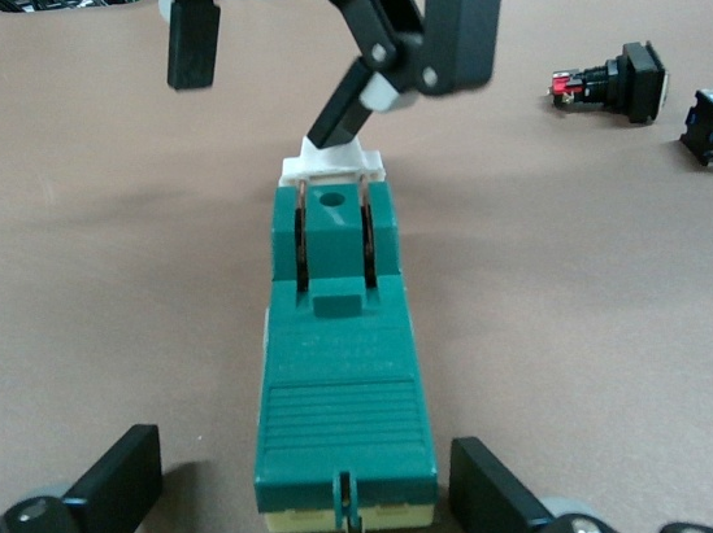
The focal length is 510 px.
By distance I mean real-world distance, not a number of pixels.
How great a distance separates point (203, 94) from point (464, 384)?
306mm

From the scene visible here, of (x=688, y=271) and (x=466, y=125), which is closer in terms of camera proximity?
(x=688, y=271)

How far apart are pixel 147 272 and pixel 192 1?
0.393 feet

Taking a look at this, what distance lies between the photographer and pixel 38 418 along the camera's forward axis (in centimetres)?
16.5

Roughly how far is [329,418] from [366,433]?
1.0 cm

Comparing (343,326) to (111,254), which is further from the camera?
(111,254)

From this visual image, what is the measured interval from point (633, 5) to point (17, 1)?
2.343 ft

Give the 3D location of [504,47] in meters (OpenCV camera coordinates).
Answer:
(0.126, -0.188, 0.431)

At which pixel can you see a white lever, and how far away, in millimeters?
[337,162], 190 millimeters

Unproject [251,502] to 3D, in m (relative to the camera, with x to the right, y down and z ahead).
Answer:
(-0.030, 0.067, 0.142)

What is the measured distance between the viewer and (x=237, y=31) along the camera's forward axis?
493mm

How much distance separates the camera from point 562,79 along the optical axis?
1.075 ft

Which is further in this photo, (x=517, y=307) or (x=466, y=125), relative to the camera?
(x=466, y=125)

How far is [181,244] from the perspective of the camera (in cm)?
23.5

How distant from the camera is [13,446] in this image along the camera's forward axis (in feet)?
0.515

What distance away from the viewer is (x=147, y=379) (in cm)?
17.6

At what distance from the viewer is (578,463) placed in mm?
149

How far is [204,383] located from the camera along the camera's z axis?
6.86 inches
